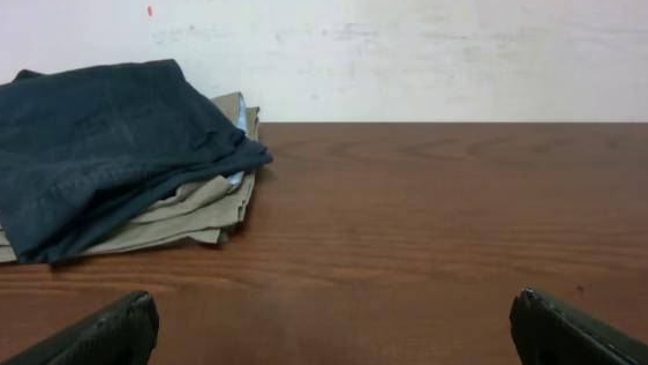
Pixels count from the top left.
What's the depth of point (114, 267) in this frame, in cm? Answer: around 33.8 centimeters
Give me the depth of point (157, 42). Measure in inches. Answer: around 21.2 inches
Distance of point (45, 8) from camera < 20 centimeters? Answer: no
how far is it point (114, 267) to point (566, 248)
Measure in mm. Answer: around 430 millimeters
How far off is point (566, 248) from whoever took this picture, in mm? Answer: around 366 millimeters
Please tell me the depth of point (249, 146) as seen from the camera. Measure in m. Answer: around 0.434 meters
